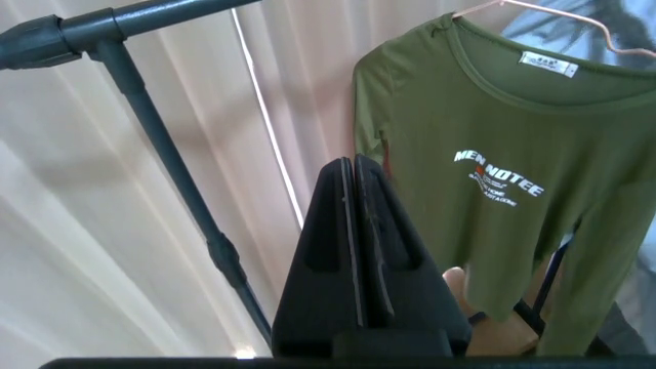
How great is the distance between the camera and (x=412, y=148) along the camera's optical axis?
1.912ft

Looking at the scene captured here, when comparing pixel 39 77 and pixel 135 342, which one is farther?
pixel 135 342

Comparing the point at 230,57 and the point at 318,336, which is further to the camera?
the point at 230,57

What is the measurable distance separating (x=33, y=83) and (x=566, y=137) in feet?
2.480

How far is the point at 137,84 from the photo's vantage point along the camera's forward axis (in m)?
0.296

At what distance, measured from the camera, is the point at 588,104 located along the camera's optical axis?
39.3 centimetres

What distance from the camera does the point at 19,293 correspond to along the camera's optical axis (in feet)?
2.258

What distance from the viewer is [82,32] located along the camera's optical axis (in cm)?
25.6

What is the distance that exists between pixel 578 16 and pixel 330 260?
439 mm

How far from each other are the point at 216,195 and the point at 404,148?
1.380 feet

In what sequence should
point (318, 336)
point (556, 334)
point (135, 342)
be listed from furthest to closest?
1. point (135, 342)
2. point (556, 334)
3. point (318, 336)

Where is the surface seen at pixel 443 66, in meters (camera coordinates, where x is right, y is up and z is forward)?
(0.169, 0.165, 0.463)

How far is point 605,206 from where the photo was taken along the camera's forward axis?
447mm

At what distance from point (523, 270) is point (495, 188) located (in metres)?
0.184

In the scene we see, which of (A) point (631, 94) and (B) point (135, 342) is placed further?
(B) point (135, 342)

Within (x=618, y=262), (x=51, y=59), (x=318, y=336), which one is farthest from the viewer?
(x=618, y=262)

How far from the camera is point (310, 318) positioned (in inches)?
2.97

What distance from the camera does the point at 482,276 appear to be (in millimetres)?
665

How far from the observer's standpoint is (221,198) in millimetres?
770

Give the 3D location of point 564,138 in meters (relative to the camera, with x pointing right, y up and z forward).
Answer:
(0.314, 0.059, 0.428)

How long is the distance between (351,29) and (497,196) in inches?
14.92

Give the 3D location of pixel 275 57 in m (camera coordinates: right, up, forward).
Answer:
(-0.077, 0.212, 0.561)

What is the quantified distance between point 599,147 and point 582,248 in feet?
0.579
